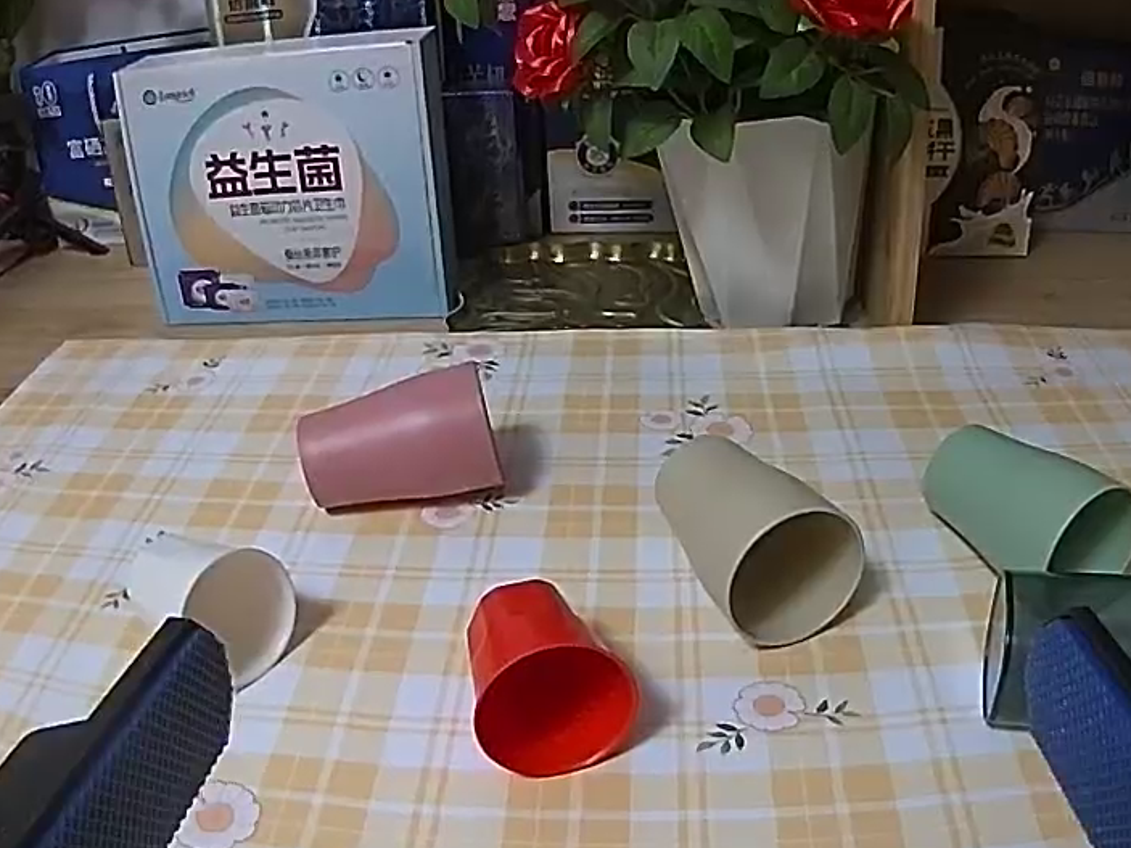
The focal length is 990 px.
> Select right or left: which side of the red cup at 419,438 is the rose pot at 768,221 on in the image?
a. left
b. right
b.
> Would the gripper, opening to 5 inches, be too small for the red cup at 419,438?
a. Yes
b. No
b.
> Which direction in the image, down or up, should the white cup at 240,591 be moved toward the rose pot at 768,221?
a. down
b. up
b.
